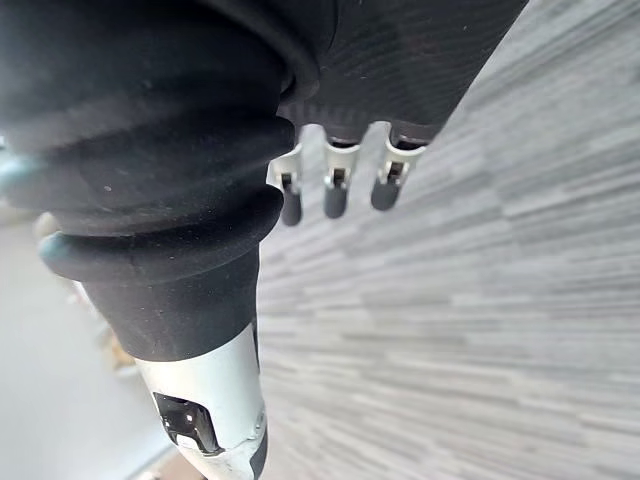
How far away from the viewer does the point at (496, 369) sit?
72.7 centimetres
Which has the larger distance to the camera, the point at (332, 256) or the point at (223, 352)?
the point at (332, 256)
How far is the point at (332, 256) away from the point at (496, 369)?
53.6 centimetres
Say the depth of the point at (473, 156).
57.8 centimetres
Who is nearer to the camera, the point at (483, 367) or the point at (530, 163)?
the point at (530, 163)
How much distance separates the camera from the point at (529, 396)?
69.1 centimetres
